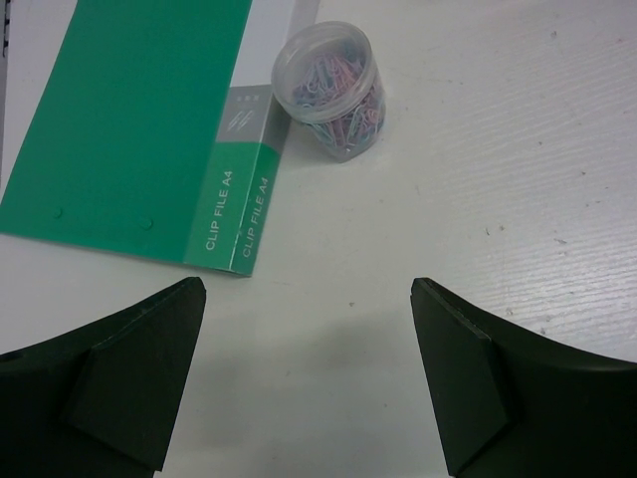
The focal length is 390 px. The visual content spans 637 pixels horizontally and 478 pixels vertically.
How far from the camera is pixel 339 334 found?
224 mm

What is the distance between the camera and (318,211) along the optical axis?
0.24 metres

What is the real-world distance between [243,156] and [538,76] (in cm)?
18.4

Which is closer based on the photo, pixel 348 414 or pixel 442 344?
pixel 442 344

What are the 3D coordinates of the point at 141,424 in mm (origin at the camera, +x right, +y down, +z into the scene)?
(-47, 47, 101)

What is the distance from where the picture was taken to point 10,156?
33.7cm

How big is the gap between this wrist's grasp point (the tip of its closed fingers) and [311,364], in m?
0.09

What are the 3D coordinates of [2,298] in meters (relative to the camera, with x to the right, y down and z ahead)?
(-0.249, 0.042, 0.301)

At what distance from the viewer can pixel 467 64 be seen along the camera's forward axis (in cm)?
24.1

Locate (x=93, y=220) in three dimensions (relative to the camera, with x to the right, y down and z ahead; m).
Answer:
(-0.165, -0.017, 0.280)

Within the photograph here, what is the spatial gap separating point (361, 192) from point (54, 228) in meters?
0.23

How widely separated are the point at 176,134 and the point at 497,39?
219 millimetres

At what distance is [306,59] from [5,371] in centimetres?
21.2

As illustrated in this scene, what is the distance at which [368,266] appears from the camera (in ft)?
0.75

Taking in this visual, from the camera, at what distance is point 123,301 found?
0.27m

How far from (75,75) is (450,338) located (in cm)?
37.3

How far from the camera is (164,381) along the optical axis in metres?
0.12

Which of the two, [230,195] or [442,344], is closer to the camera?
[442,344]

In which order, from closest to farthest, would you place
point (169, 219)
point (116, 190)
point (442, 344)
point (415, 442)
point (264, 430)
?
point (442, 344)
point (415, 442)
point (264, 430)
point (169, 219)
point (116, 190)

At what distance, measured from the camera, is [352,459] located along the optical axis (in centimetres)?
20.7

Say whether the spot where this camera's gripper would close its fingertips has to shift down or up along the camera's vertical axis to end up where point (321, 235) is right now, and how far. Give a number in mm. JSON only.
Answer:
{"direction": "up", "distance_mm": 22}

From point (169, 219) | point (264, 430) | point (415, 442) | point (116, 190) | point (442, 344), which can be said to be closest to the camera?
point (442, 344)

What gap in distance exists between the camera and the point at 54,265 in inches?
11.59

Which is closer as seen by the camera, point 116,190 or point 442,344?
point 442,344

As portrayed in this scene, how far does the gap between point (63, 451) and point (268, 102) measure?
0.22 metres

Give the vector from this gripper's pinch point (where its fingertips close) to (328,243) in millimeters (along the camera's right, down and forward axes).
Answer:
(11, -17, 89)

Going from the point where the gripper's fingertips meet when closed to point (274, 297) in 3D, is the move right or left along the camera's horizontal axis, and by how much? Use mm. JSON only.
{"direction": "left", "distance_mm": 23}
